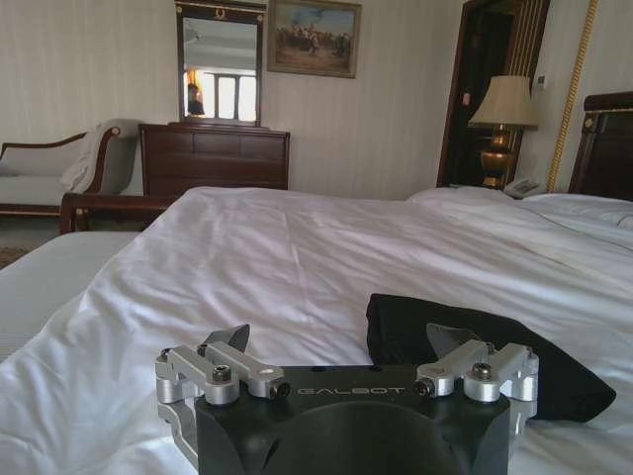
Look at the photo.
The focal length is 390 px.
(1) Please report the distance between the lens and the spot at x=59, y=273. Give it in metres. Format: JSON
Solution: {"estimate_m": 1.179}
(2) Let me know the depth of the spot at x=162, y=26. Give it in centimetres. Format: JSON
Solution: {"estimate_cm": 320.7}
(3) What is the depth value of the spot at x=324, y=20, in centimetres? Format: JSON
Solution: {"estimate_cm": 339.6}
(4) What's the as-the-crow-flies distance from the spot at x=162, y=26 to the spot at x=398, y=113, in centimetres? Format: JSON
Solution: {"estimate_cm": 218.7}
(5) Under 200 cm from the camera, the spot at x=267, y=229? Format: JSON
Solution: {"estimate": true}
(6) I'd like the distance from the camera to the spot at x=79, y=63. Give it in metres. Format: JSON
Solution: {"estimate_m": 3.180}
